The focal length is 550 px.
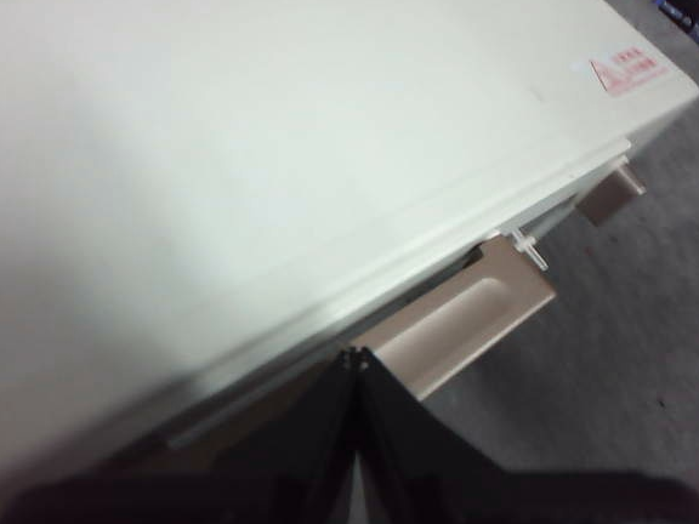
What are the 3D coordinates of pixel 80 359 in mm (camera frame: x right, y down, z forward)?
(-53, 19, 111)

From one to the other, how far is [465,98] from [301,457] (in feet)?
0.467

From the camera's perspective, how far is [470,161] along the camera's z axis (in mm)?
173

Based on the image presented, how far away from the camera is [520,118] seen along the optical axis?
0.627 ft

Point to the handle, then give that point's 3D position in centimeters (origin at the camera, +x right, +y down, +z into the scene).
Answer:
(467, 315), at (3.3, 1.5, 15.5)

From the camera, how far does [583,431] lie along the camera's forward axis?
0.377m

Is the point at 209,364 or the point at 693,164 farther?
the point at 693,164

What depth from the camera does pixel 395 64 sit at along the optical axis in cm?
18.5

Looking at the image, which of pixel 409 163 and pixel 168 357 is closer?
pixel 168 357

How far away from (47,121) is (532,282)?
0.139 meters

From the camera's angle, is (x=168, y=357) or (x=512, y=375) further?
(x=512, y=375)

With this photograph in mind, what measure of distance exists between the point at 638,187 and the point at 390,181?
0.511 feet

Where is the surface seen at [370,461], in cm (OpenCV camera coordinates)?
(0.4, 3.8, 10.4)

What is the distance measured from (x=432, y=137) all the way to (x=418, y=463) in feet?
0.382

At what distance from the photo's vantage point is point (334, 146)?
15.9 cm

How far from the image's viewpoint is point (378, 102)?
17.3 cm

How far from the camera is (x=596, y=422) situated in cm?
38.3

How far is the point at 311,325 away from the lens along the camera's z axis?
0.134 meters
